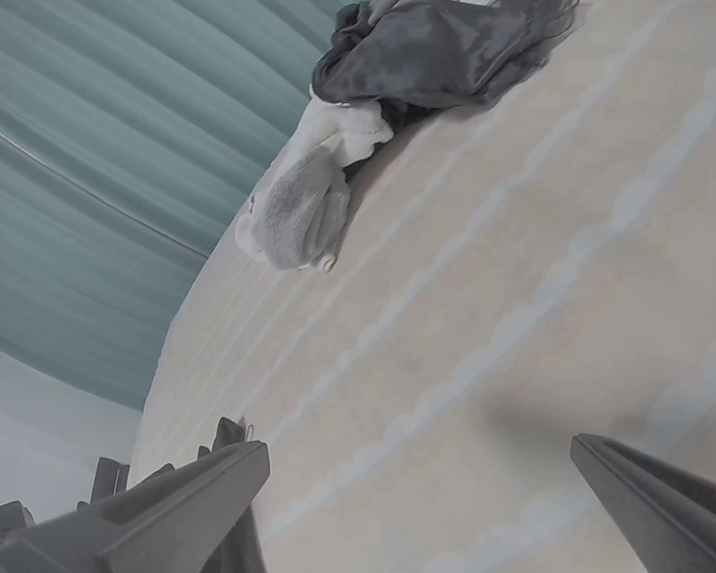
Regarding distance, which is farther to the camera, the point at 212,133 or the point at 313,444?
the point at 212,133

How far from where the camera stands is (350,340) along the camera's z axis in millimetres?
251

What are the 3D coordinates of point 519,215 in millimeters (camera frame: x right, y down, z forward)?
(90, -40, 169)

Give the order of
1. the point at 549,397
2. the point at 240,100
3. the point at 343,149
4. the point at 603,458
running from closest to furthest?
1. the point at 603,458
2. the point at 549,397
3. the point at 343,149
4. the point at 240,100

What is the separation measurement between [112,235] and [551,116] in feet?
6.666

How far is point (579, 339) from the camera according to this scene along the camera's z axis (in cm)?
11.5

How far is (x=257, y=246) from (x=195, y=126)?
4.189 ft

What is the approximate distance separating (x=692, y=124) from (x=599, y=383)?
132 millimetres

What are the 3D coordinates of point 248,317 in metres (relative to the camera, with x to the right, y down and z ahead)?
(-0.168, 0.046, 0.498)

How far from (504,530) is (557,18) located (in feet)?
1.137

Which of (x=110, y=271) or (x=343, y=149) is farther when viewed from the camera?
(x=110, y=271)

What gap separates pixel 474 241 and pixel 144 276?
2049 millimetres

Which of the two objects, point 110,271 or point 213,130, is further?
point 110,271

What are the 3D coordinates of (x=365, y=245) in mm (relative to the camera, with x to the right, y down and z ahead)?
(7, -37, 298)

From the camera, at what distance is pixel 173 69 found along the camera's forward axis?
1.205 metres

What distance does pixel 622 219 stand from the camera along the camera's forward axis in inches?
4.57

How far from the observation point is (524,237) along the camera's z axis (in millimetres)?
159

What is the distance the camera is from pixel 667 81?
111 mm

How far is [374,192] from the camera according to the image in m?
0.336

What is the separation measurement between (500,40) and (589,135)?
0.137m

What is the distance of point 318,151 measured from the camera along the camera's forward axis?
1.015 ft

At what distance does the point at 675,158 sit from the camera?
10.0cm

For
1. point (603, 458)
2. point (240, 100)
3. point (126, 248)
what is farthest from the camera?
point (126, 248)
